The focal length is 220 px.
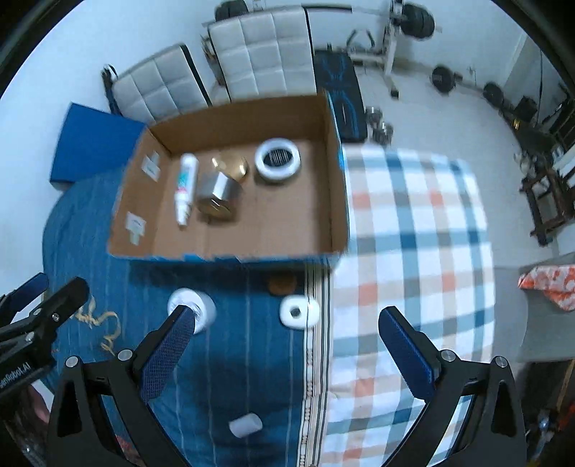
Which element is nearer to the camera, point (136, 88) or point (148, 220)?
point (148, 220)

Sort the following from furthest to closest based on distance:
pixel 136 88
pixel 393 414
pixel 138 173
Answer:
pixel 136 88, pixel 138 173, pixel 393 414

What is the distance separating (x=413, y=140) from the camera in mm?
1226

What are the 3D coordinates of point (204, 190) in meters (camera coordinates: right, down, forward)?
(-0.125, -0.082, 0.319)

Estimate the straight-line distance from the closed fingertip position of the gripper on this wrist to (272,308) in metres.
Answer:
0.21

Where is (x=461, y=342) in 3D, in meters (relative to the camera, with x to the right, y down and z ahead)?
(0.308, 0.173, 0.265)

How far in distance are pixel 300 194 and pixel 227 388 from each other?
1.160ft

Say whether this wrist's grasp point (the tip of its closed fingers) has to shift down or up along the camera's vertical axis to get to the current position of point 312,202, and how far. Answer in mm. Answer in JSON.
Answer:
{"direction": "up", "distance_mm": 106}

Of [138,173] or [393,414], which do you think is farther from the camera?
[138,173]

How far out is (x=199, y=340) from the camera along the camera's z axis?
32.5 centimetres

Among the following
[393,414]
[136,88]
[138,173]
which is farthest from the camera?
[136,88]

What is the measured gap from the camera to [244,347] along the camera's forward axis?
1.036ft

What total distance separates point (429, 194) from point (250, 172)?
345 mm

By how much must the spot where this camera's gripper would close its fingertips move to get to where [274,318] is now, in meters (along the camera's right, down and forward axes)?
(-0.018, 0.076, 0.195)

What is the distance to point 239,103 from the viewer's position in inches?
12.35

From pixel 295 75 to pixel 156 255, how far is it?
3.317 ft

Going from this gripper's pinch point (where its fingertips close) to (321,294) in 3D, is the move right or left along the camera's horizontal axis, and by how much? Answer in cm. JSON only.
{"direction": "right", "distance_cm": 5.3}

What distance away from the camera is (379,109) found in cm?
133.2

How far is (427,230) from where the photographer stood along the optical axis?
329 mm

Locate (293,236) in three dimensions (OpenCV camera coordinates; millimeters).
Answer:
(13, -12, 355)

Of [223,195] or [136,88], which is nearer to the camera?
[223,195]

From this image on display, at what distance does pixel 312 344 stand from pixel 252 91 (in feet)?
3.70

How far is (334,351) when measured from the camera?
0.30 m

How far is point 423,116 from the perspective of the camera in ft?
4.21

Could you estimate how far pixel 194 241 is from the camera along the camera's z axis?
374 mm

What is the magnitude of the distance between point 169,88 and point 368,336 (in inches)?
44.84

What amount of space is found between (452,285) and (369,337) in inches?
6.92
